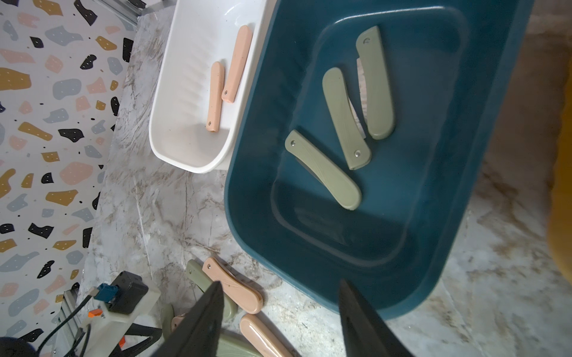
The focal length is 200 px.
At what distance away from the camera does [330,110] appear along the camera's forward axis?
199 millimetres

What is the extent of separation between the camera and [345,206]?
0.18 m

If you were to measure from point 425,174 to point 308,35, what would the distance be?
0.17 metres

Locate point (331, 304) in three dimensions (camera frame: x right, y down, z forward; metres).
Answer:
(0.031, 0.074, 0.126)

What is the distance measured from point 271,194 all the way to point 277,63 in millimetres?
125

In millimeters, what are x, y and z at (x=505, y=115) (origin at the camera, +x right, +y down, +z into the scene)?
(160, -41, 143)

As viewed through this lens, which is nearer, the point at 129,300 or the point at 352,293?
the point at 352,293

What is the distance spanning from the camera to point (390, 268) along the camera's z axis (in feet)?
0.52

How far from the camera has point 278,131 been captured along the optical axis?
0.722 feet

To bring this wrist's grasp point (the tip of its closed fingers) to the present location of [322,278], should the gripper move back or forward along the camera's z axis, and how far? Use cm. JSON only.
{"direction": "forward", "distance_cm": 5.3}

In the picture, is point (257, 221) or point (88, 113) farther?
point (88, 113)

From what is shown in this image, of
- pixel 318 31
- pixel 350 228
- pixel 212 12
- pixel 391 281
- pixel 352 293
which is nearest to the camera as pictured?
pixel 352 293

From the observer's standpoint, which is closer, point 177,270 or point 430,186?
point 430,186

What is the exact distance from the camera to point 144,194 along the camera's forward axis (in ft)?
1.27

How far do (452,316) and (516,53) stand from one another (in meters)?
0.16

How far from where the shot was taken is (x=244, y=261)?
9.75 inches

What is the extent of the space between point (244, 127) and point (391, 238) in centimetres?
15.5

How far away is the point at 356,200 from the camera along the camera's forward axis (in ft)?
0.58

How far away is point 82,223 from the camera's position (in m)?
0.54

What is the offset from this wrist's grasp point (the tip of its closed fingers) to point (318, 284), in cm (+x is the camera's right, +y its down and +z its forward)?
(2.6, 1.9, 4.5)

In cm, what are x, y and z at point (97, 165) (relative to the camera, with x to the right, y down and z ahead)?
(-49.8, -2.9, 54.5)

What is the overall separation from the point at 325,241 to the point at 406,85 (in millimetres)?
150

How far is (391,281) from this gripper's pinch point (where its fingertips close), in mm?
86

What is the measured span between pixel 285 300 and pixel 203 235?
0.15 meters

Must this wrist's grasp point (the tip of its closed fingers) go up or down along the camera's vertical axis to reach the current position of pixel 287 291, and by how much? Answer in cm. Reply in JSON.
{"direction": "down", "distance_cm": 6.3}

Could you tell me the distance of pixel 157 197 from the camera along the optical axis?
36.1 cm

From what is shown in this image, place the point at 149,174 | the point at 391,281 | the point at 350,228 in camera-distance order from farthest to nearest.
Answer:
1. the point at 149,174
2. the point at 350,228
3. the point at 391,281
